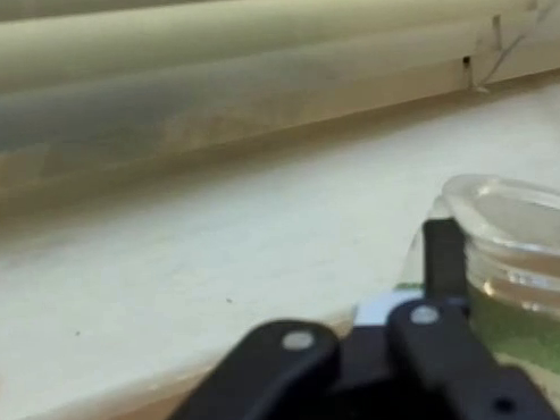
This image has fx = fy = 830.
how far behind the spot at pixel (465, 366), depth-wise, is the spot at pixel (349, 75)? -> Approximately 12.2 cm
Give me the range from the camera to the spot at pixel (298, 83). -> Approximately 22.0 cm
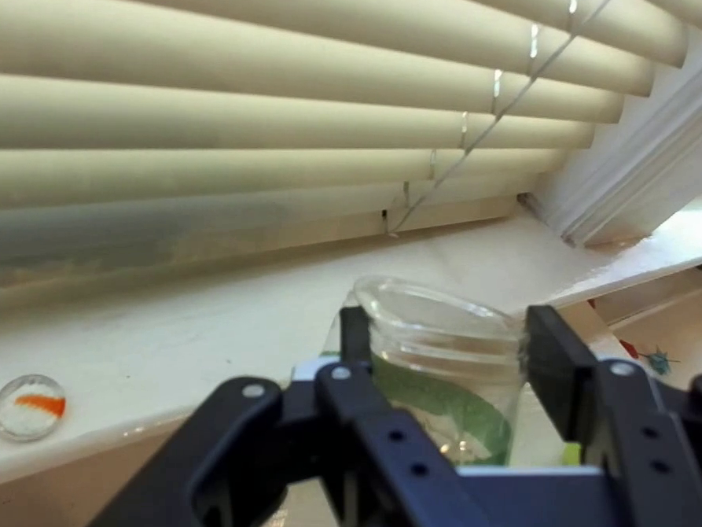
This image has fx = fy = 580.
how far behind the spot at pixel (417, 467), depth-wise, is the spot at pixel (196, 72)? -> Approximately 6.1 cm
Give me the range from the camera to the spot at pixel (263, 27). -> Approximately 15.6 cm
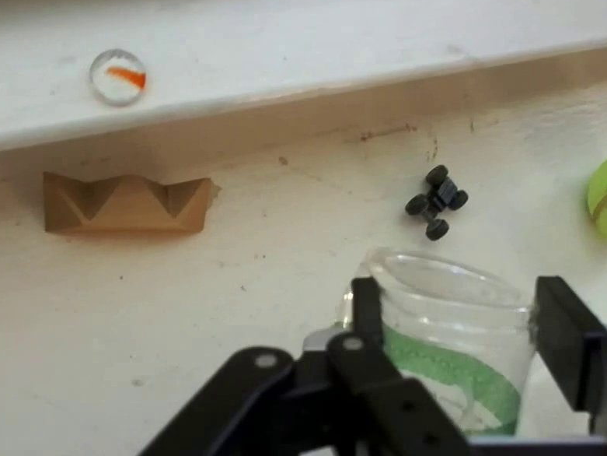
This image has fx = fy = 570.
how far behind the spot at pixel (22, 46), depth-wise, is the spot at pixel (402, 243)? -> Approximately 12.5 cm
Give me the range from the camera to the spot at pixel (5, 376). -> Approximately 24.2 cm
